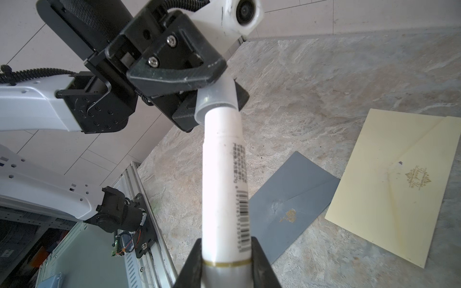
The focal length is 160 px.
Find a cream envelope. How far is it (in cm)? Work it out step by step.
Position in the image: (394, 184)
Opposite edges: (374, 243), (409, 113)
Span in the image = √((409 - 374)² + (243 - 113)²) = 135 px
Real span ≈ 22.1 cm
Distance from the camera = focal length · real span / span in the image = 160 · 22.1 / 135 = 26.2 cm
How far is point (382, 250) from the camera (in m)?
0.224
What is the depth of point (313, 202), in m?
0.291
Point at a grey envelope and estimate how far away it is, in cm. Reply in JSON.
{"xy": [289, 199], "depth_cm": 31.4}
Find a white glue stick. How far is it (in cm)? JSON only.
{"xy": [222, 179], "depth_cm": 8.2}
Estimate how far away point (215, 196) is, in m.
0.081
